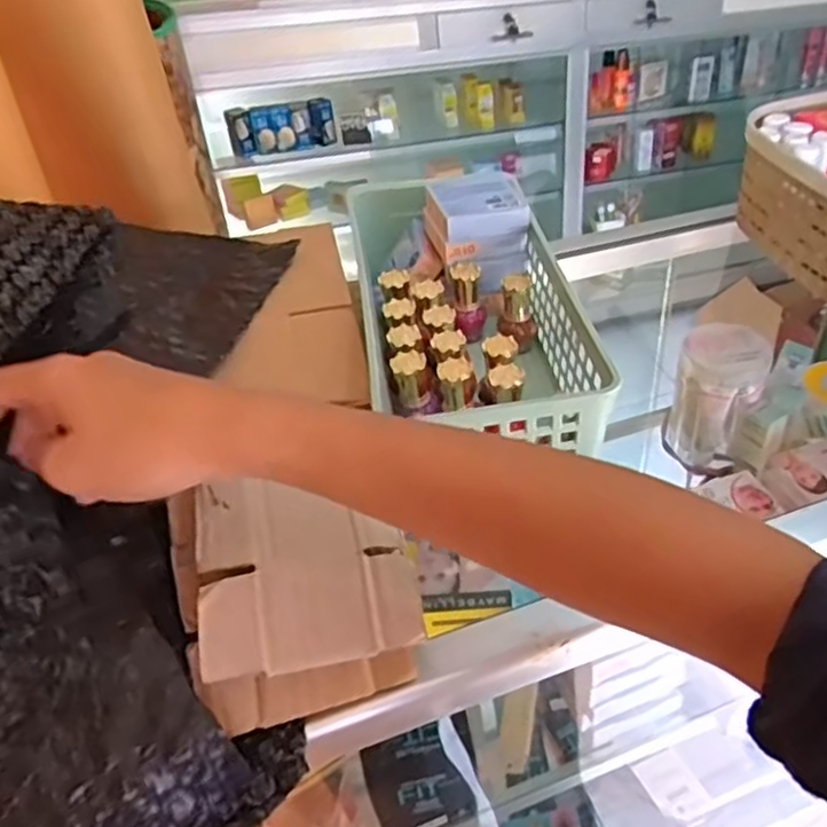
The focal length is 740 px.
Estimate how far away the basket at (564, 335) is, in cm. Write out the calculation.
Edge pixels: (435, 180), (435, 422)
True size ≈ 16.9 cm
Size in pixels = 422 − 180 = 242 px
Depth = focal length × true size ÷ size in pixels = 740 × 16.9 ÷ 242 = 51.7 cm
